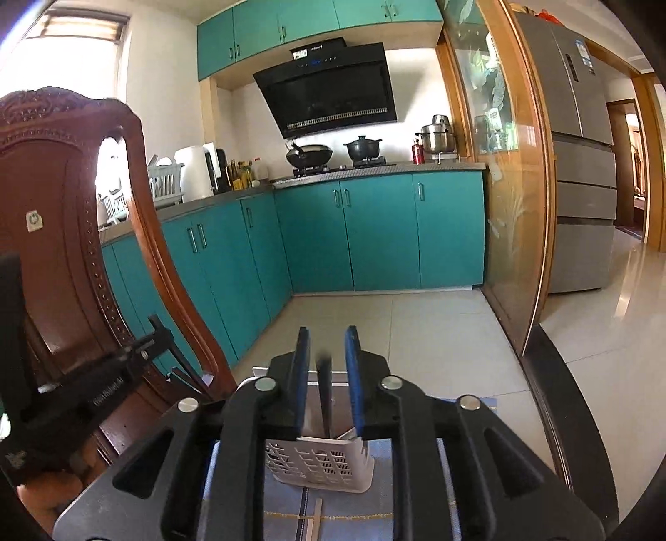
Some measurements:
The distance from the camera to the spot at (465, 428) comes out to 0.058 m.
The direct distance between the spot at (473, 420) and the spot at (329, 383) works out to 0.074 m.
From the viewpoint of this photo, the spot at (254, 82) is 1.696 m away.
The spot at (276, 208) is at a depth of 1.558 m.
Along the camera's viewing axis, the spot at (154, 375) is 0.258 m out.
